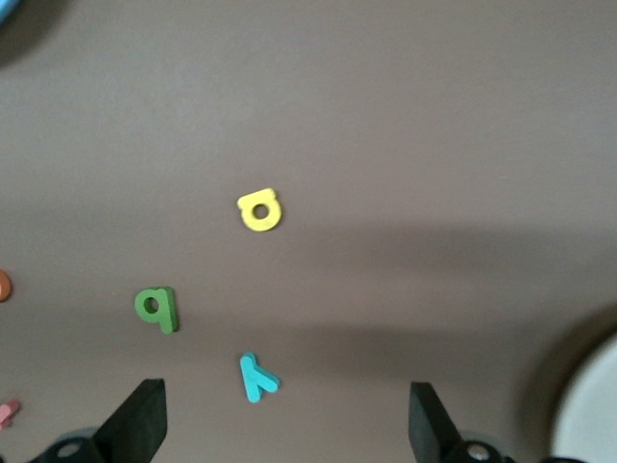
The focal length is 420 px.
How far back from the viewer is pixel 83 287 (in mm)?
292

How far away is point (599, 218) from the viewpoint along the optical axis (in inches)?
10.24

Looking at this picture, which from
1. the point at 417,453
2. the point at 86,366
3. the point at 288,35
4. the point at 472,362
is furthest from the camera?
the point at 86,366

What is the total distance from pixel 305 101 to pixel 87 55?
14.3cm

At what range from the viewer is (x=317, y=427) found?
295 millimetres

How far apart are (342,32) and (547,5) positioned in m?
0.12

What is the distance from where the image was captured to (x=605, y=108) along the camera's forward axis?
0.25 m

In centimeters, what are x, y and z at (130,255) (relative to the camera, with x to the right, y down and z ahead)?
(-12.2, 1.7, 28.6)

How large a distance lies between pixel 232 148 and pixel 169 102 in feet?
0.16

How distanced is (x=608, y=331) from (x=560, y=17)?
0.20 meters

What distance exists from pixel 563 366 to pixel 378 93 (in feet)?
0.73

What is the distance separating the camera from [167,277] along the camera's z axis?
28.7 cm

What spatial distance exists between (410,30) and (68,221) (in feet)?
0.84

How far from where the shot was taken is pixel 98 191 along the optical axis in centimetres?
28.1

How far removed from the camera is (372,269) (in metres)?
0.28

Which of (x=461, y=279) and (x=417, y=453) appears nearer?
(x=417, y=453)

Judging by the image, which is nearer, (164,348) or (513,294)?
(513,294)

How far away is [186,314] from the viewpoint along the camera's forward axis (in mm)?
290

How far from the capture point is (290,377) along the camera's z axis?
291 mm

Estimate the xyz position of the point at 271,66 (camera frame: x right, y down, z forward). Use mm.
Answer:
(-23, -103, 262)

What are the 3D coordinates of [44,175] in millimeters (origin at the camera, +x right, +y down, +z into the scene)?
(-178, -38, 282)

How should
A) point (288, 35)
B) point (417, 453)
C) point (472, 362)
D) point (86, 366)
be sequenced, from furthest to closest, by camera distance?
point (86, 366) → point (472, 362) → point (288, 35) → point (417, 453)
